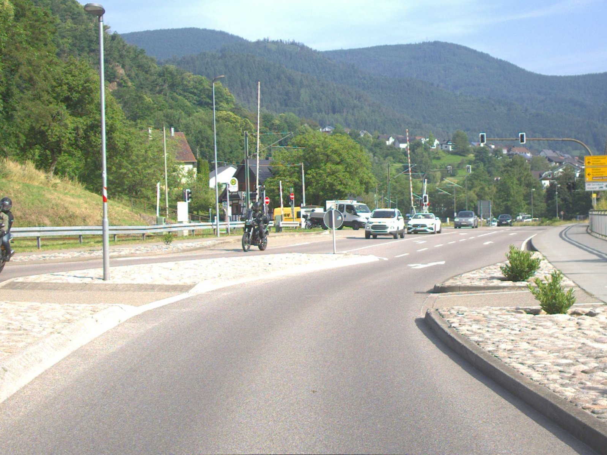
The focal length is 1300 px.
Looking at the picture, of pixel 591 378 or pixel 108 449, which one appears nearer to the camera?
pixel 108 449

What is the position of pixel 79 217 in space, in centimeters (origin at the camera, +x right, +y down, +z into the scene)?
(-1302, -58, 7545)

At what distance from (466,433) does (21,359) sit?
5000 mm

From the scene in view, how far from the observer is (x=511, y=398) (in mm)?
10539

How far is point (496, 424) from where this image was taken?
9.19 metres

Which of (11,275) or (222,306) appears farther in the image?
(11,275)

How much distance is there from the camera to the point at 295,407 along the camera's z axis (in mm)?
9986

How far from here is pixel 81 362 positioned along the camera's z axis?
43.9 ft

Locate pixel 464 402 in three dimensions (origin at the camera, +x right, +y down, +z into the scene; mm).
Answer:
(1278, 1378, 10332)

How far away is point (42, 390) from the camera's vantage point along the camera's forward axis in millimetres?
11025

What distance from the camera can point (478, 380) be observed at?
11.9 metres

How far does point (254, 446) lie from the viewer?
8220 mm

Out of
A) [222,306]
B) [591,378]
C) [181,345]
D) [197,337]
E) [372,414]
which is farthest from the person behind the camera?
[222,306]

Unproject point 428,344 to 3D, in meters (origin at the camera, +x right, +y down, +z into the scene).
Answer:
(1.52, 1.42, 15.82)

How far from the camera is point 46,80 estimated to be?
75407mm

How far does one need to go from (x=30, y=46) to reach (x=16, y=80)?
4.30m

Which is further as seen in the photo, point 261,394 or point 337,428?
point 261,394

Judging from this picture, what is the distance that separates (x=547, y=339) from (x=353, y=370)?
9.27ft

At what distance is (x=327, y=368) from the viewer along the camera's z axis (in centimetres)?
1292

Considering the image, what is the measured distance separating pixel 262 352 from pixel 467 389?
385 cm

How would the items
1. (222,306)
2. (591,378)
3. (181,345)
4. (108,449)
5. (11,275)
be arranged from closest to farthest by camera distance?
(108,449), (591,378), (181,345), (222,306), (11,275)

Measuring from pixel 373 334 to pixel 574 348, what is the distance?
176 inches

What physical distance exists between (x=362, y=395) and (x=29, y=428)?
3038 millimetres
